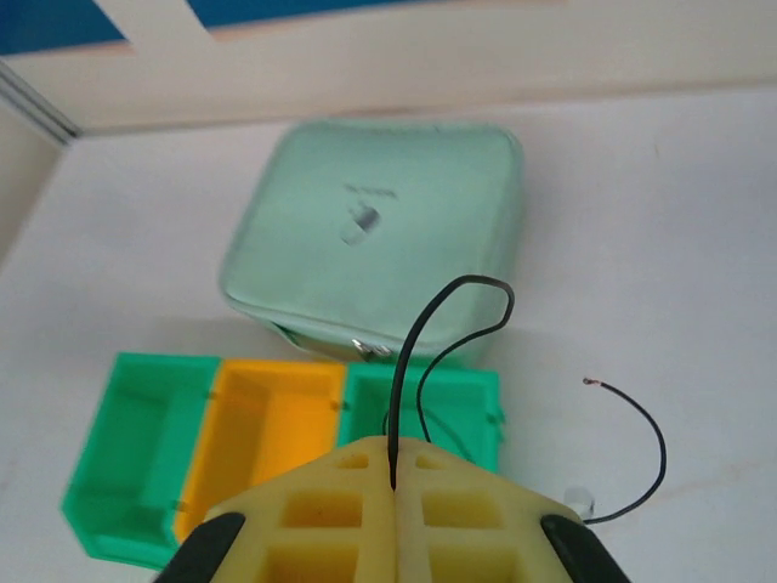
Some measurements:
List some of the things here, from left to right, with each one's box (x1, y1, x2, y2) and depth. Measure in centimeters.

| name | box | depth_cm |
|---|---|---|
| green plastic bin | [62, 353, 221, 568] | 45.0 |
| yellow plastic bin | [174, 360, 346, 542] | 46.5 |
| mint green zippered case | [221, 119, 523, 360] | 43.3 |
| green plastic bin | [338, 364, 504, 472] | 41.5 |

